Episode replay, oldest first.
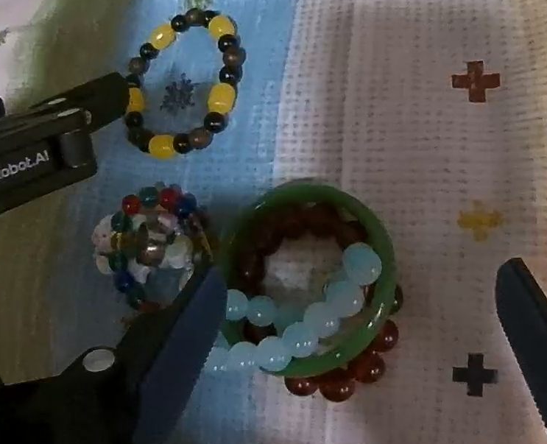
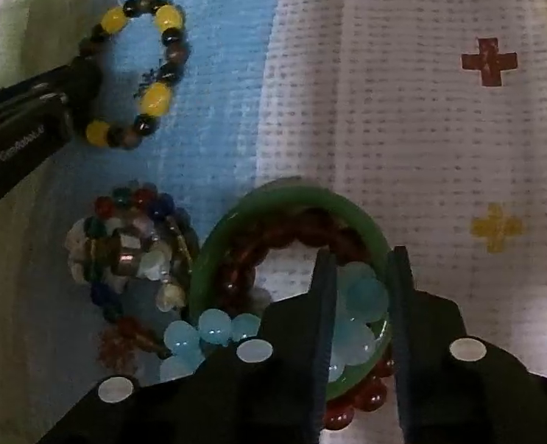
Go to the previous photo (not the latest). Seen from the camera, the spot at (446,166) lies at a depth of 16.1 cm.
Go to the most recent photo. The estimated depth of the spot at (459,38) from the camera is 14.1 cm.
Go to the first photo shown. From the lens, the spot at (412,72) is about 17.3 cm away.
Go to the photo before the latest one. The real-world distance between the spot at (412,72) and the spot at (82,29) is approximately 21.3 cm.
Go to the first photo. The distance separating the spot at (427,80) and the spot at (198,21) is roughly 12.5 cm.
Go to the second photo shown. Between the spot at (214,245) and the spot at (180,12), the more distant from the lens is the spot at (180,12).
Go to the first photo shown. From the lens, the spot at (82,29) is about 26.0 cm away.
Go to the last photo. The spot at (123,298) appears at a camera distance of 17.8 cm.
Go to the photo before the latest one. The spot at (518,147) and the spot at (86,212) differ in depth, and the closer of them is the spot at (518,147).
